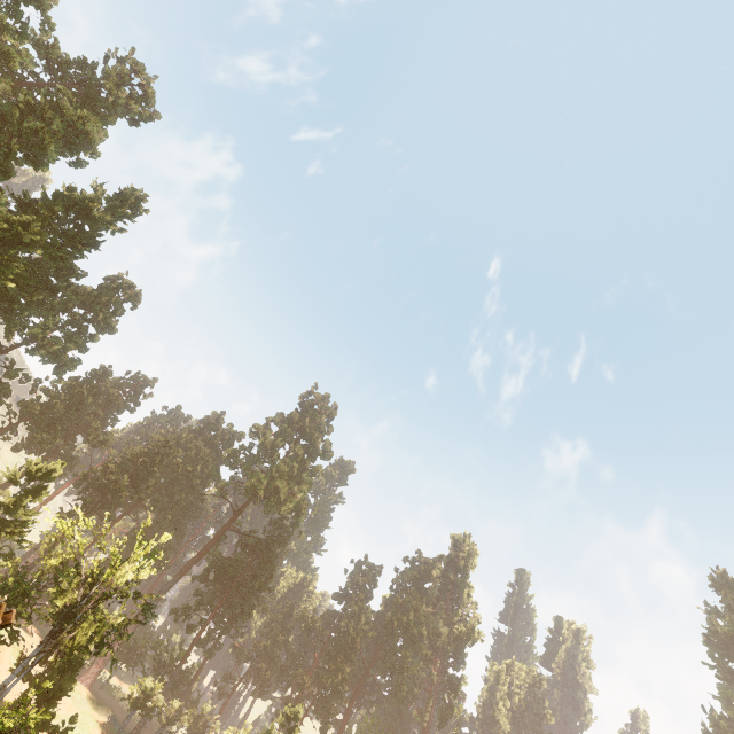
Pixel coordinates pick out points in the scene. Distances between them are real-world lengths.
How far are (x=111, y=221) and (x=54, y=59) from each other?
54.0 ft

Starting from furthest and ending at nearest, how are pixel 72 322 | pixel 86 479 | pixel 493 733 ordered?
1. pixel 493 733
2. pixel 86 479
3. pixel 72 322

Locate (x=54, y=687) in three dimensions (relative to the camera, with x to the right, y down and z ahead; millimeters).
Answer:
(-21542, 22095, 25297)

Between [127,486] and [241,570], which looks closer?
[127,486]

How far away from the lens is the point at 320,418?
238 ft

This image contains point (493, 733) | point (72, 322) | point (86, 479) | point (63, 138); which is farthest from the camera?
point (493, 733)

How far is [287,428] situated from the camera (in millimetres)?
67188

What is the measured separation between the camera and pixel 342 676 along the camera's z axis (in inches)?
2315

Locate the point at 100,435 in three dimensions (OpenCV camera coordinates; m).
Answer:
(-39.17, 10.02, 53.91)

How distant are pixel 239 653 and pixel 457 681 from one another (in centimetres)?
4150

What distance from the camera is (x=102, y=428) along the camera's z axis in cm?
6162

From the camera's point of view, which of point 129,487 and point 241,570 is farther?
point 241,570

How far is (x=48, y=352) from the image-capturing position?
150 feet

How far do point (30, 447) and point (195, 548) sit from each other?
3378 centimetres

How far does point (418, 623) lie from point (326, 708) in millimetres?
22887

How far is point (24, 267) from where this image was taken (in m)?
34.3

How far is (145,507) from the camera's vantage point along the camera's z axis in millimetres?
59812

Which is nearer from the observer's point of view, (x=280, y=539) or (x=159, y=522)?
(x=159, y=522)

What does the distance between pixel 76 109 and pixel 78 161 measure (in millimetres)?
7189

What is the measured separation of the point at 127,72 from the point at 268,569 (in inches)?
2711

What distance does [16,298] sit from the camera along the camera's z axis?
3691 cm

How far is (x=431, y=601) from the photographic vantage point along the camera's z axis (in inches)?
3017

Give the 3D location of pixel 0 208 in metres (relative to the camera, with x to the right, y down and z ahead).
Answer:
(-30.64, -13.28, 30.69)
